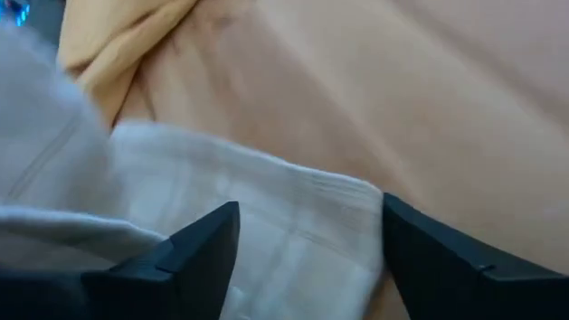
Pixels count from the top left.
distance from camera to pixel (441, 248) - 0.071m
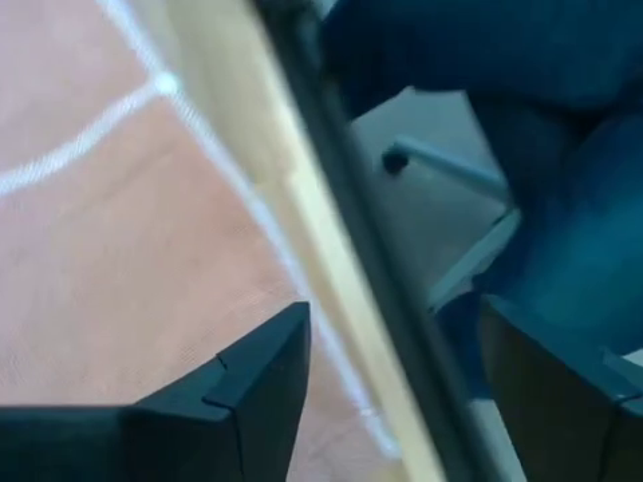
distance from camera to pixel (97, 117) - 0.166m
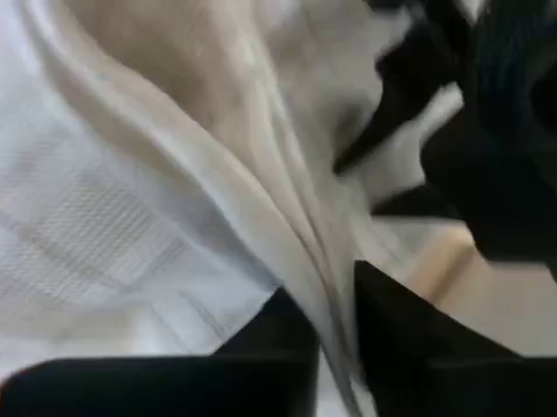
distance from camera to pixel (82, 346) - 0.167m
